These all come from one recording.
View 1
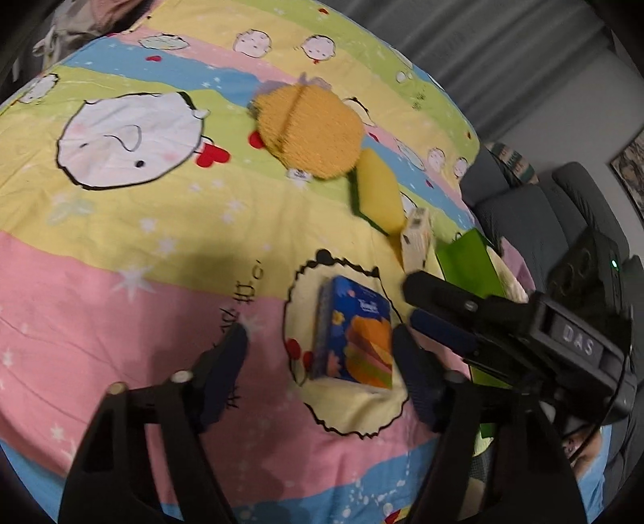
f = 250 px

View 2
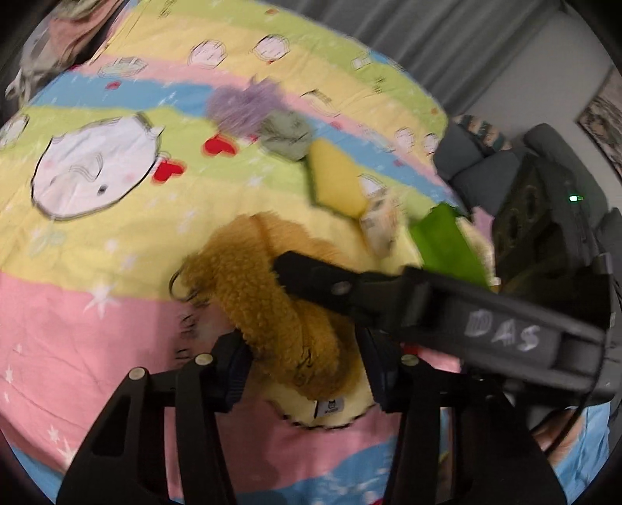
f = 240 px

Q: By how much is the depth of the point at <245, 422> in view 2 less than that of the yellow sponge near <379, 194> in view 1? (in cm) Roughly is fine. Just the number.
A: 14
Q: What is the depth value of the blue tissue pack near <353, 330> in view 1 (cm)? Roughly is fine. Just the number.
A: 15
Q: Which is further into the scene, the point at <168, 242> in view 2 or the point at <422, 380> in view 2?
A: point at <168, 242> in view 2
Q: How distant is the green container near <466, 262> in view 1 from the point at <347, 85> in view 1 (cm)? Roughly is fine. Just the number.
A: 46
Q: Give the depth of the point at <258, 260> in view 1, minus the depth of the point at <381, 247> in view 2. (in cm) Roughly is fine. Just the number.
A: -8
